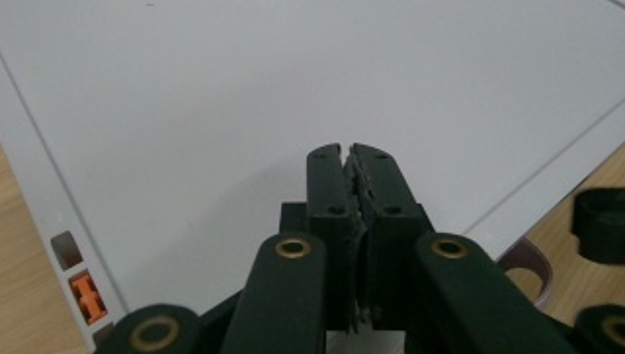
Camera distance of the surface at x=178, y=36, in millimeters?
Maybe 149 mm.
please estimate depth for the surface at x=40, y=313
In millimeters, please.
251 mm, roughly.
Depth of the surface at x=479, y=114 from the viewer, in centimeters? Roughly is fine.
Looks like 14 cm.
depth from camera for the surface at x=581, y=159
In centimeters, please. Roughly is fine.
It's roughly 13 cm from the lens.
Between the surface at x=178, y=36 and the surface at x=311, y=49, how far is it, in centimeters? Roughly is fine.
I get 5 cm.
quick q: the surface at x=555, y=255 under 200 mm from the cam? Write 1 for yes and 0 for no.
0
